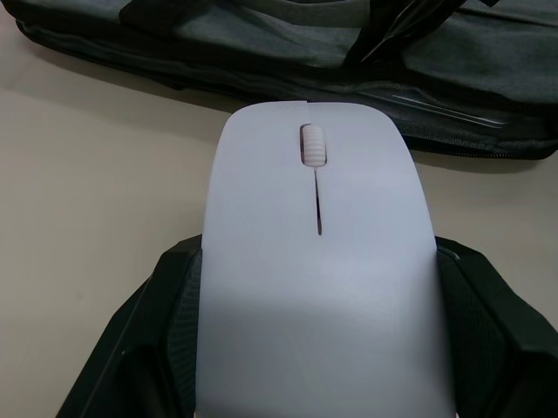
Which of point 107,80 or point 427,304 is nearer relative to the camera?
point 427,304

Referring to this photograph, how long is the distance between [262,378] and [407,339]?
32mm

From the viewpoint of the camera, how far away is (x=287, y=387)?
7.1cm

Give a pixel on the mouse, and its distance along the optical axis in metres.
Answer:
(317, 287), 0.077 metres

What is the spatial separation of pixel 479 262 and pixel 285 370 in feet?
0.157

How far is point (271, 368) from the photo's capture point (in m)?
0.072

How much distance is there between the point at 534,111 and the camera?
17.7 centimetres

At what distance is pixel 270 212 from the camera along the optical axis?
0.284ft

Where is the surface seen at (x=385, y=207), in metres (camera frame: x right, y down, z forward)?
(0.026, 0.000, 0.086)

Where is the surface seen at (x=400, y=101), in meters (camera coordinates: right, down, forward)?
(0.066, -0.060, 0.190)

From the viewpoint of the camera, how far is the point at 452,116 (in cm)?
18.7

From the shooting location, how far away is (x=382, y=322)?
0.074m

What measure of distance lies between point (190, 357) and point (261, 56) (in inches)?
6.60

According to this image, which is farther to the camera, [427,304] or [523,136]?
[523,136]

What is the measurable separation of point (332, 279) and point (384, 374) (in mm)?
22

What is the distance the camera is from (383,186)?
0.090 m

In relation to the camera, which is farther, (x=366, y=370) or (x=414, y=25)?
(x=414, y=25)

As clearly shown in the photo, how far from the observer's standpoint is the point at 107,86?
22.4cm
